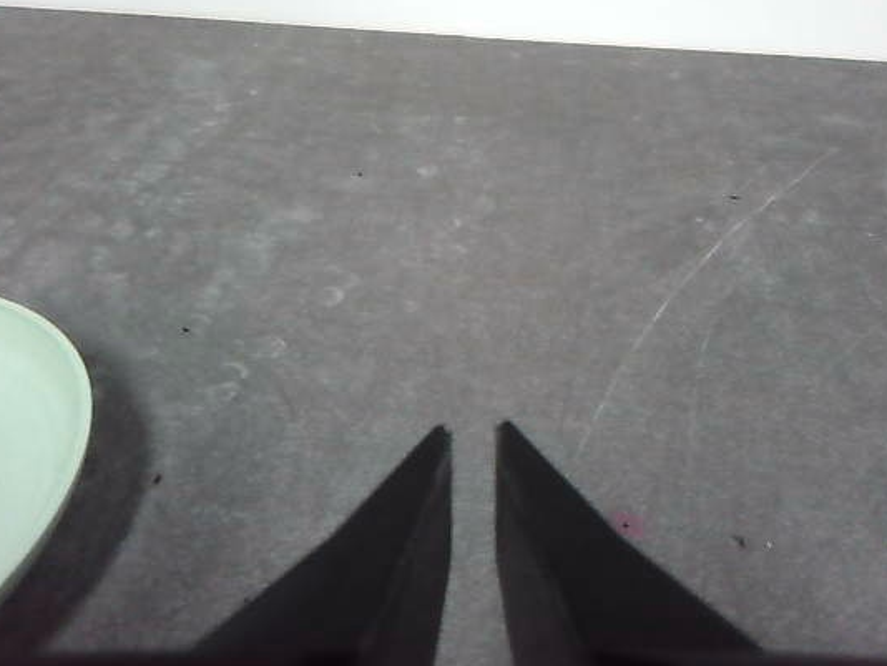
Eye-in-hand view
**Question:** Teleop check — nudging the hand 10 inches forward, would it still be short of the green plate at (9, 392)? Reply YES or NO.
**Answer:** NO

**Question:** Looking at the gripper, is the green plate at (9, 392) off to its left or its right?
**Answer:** left

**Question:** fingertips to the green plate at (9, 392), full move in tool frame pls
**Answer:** 6.8 inches to the left / 2.8 inches down / 5.5 inches forward

